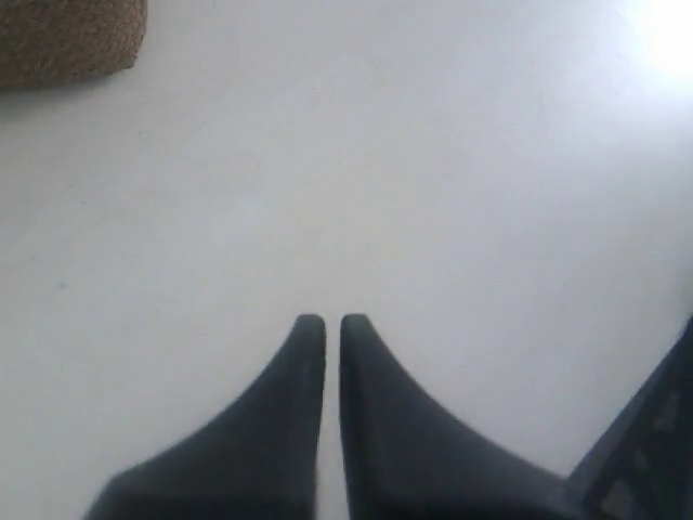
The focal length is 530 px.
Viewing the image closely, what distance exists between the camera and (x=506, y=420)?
38.2cm

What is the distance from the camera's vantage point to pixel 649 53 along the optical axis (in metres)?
0.576

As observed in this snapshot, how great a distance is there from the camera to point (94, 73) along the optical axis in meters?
0.385

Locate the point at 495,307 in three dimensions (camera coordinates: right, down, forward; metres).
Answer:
(0.117, 0.055, 0.414)

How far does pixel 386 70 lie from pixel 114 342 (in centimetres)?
31.2

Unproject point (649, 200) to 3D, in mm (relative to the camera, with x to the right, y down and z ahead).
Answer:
(280, -32, 495)

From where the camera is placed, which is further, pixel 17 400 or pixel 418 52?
pixel 418 52

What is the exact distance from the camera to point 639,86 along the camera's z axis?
1.811 feet

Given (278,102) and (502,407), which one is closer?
(502,407)

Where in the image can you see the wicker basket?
(66, 37)

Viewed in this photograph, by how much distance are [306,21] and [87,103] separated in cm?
19.7

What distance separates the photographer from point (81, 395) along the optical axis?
317 millimetres

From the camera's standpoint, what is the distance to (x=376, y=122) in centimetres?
45.0

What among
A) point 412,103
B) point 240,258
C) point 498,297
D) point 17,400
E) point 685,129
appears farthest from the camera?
point 685,129

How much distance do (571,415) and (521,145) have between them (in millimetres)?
230

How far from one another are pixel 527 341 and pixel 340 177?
0.192 m

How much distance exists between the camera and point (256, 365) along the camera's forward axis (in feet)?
1.142

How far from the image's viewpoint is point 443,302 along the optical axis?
40.4cm
